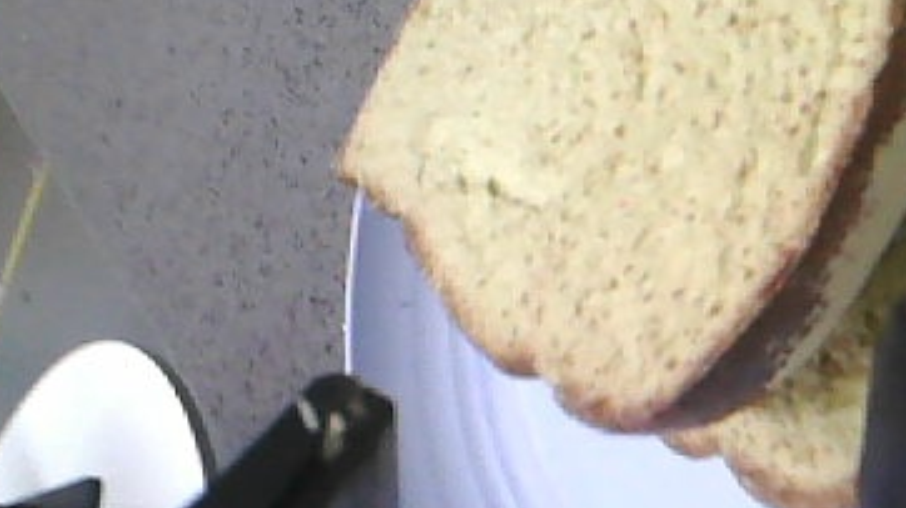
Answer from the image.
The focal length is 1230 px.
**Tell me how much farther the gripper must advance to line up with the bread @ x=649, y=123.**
~9.0 cm

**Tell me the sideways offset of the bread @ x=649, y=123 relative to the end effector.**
right by 0.5 cm

